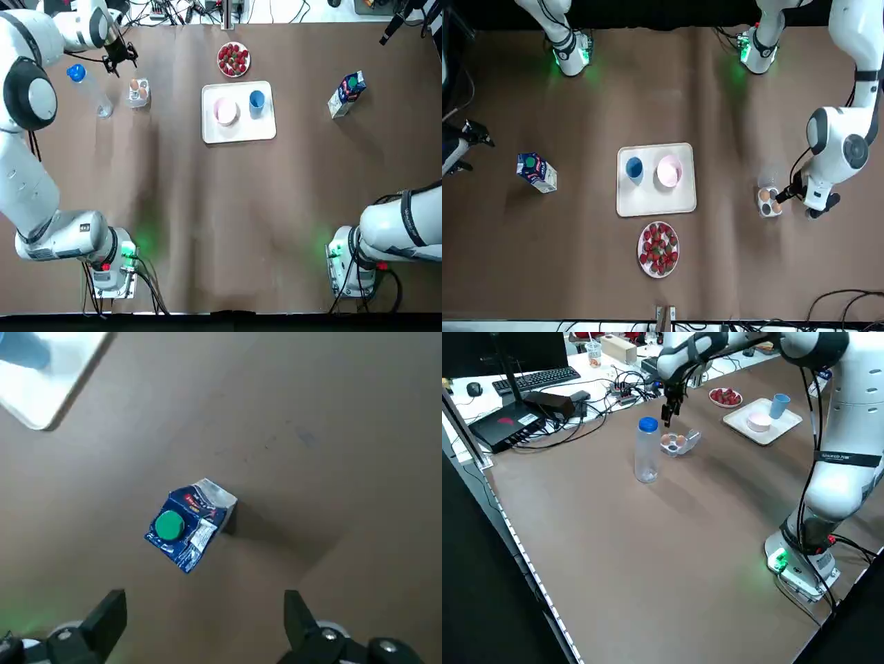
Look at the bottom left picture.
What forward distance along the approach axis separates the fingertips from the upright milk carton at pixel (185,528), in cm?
15.8 centimetres
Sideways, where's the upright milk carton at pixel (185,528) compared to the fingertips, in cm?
left 3.5 centimetres
